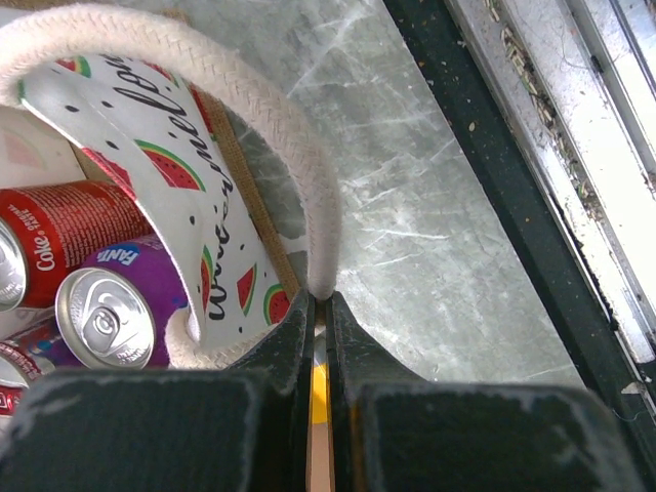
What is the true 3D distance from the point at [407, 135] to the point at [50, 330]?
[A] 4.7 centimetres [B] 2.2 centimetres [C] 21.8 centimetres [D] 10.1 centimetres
[C] 21.8 centimetres
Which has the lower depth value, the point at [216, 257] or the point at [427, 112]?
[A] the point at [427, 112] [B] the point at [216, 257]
[B] the point at [216, 257]
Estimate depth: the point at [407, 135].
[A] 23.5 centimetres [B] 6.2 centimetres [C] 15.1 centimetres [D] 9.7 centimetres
[A] 23.5 centimetres
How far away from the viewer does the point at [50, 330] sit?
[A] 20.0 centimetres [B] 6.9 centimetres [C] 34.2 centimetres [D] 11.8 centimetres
[A] 20.0 centimetres
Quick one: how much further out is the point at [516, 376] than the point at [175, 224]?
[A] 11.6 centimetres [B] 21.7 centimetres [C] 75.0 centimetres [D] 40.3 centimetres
[A] 11.6 centimetres
